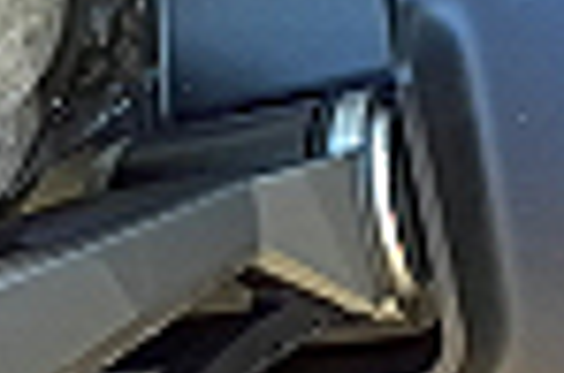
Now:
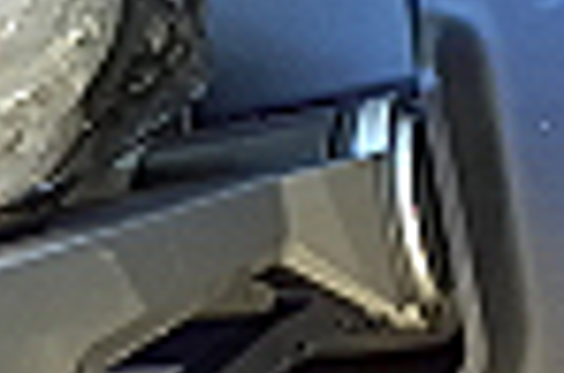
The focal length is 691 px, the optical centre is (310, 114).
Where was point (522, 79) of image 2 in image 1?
[494, 75]
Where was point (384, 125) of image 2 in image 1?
[361, 120]
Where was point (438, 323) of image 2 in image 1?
[415, 315]
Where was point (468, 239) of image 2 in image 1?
[446, 231]
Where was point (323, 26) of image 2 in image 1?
[301, 26]
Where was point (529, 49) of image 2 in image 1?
[501, 44]
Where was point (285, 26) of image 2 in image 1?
[264, 26]
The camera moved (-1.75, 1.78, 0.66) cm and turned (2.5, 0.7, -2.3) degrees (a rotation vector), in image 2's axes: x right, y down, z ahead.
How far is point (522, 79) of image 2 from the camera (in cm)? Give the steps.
Match in image 1: (494, 75)
Lens distortion: small
Without the rotation = (494, 75) rotated by (-2.5, -0.7, 2.3) degrees = (486, 112)
Disparity in x = 486 - 522 = -36 px
Pixels from centre = 486 - 310 = 176 px
Depth = (focal length * move right - pixels from centre * move ahead) / disparity = (691 * (-1.75) - 176 * 0.66) / (-36) = (-1209.25 - 116.16) / (-36) = -1325.41 / (-36) = 36.8 cm
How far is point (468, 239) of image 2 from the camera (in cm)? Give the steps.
Match in image 1: (446, 231)
Lens distortion: small
Without the rotation = (446, 231) rotated by (-2.5, -0.7, 2.3) degrees = (433, 267)
Disparity in x = 433 - 468 = -35 px
Pixels from centre = 433 - 310 = 123 px
Depth = (focal length * move right - pixels from centre * move ahead) / disparity = (691 * (-1.75) - 123 * 0.66) / (-35) = (-1209.25 - 81.18) / (-35) = -1290.43 / (-35) = 36.9 cm
